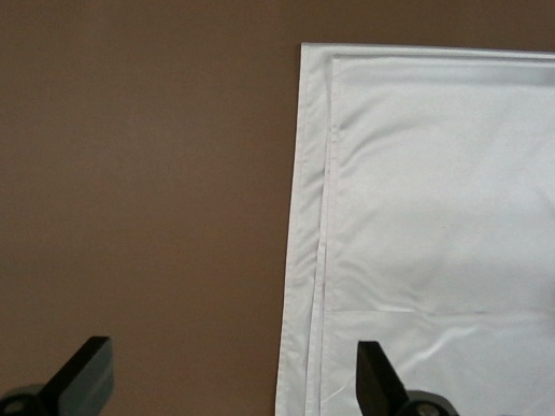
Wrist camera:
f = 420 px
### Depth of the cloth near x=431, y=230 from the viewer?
Roughly 0.586 metres from the viewpoint.

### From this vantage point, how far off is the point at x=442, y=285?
0.591 metres, roughly.

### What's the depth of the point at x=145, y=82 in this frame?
I'd estimate 0.575 metres.

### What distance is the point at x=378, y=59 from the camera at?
Estimated at 0.567 metres.

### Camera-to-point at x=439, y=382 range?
About 0.601 metres from the camera.

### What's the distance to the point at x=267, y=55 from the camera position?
I'd estimate 0.571 metres.

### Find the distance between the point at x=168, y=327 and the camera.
The camera is 0.601 metres from the point at x=168, y=327.

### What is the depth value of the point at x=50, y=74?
Close to 0.575 metres.

